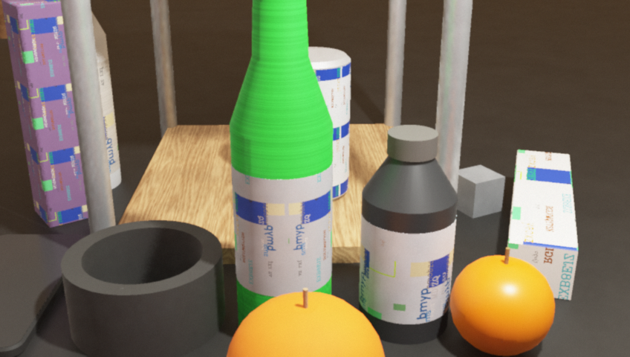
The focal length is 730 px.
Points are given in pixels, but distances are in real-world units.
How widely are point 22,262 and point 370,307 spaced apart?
263mm

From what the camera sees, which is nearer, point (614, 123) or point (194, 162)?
point (194, 162)

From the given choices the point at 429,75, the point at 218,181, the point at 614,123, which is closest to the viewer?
the point at 218,181

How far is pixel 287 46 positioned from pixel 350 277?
0.205 m

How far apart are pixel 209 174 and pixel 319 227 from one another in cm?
27.7

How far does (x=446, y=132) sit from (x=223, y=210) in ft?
0.669

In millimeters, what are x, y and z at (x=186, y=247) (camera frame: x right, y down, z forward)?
(-88, 47, 500)

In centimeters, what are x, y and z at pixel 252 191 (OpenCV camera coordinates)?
(-3.5, 0.7, 41.3)

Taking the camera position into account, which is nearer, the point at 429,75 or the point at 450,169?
the point at 450,169

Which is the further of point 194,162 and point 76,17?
point 194,162

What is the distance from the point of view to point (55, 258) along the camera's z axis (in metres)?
0.544

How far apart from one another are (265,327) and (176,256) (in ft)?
0.570

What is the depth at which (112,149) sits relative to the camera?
67.7 centimetres

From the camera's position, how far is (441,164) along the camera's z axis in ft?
1.699

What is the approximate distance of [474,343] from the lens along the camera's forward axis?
43.7 centimetres

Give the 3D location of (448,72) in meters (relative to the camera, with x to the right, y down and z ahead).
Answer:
(0.090, -0.071, 0.493)

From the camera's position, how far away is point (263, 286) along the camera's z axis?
0.433 meters

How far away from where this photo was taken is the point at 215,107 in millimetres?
931

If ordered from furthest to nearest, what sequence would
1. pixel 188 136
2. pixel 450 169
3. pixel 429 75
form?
pixel 429 75 > pixel 188 136 > pixel 450 169

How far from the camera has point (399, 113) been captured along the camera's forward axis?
2.667 feet

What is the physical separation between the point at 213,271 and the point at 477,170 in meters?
0.287

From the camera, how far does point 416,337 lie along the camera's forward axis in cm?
45.6

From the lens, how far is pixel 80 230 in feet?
1.983
